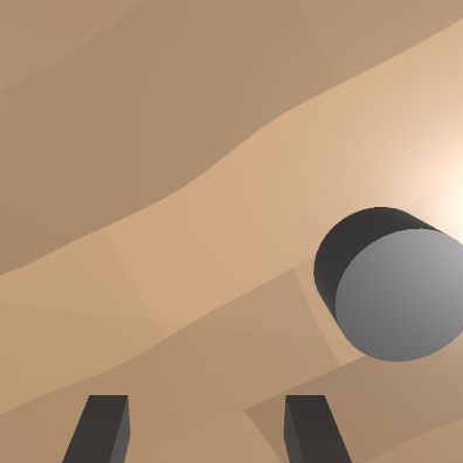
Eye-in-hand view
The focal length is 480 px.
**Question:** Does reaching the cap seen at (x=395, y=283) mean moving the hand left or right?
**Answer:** right

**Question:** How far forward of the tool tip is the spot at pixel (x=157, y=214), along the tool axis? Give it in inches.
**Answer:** 0.7 in

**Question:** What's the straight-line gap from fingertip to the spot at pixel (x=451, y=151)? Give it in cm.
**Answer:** 10.4 cm

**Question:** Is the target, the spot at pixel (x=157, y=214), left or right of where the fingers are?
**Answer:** left

